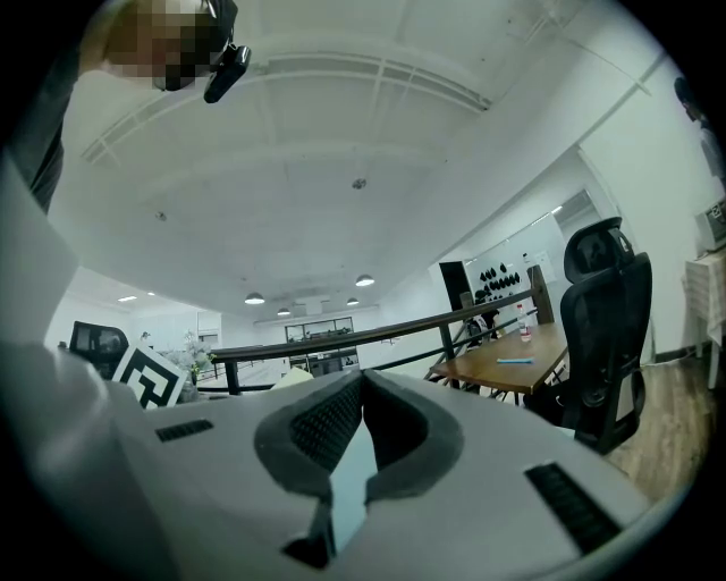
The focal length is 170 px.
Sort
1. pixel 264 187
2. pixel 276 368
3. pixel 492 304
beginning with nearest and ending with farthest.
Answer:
pixel 492 304
pixel 264 187
pixel 276 368

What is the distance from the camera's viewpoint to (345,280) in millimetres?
6316

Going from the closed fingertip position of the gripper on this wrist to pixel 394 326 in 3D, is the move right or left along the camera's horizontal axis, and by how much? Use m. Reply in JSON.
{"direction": "right", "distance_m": 0.204}

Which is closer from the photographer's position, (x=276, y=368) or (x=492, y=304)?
(x=492, y=304)

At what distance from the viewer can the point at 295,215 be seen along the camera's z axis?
10.429ft

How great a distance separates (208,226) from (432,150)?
444.0cm

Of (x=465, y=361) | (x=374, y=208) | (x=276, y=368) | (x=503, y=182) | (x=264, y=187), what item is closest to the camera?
(x=465, y=361)

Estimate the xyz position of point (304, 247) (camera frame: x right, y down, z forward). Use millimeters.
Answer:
(-1474, -1040, 4168)

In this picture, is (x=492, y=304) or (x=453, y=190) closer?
(x=492, y=304)

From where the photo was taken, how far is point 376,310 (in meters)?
7.450

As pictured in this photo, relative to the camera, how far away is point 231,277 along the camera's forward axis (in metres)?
4.322

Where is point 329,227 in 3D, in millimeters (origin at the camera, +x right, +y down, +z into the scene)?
(-753, -1401, 3748)

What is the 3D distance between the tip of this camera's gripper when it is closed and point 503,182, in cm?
273.4

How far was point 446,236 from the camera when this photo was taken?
2866mm

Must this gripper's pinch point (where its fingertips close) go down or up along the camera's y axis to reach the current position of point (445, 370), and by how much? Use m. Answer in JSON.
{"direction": "down", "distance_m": 0.379}

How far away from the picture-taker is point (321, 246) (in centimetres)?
429.4

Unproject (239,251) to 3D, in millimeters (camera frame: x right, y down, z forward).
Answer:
(-2974, -909, 3591)

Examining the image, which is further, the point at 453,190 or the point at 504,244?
the point at 504,244

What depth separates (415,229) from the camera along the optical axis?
12.105 ft

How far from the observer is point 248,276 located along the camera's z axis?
14.885 feet

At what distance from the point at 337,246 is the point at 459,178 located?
125.41 inches

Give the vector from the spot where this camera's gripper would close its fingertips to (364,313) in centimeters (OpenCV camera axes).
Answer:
(10.2, 103.7, 727.0)

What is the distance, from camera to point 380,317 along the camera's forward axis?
7.296 meters

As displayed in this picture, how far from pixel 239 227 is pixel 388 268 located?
4218mm

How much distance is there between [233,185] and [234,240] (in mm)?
1431

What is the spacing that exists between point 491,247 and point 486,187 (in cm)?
232.7

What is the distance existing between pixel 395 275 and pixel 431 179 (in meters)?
2.860
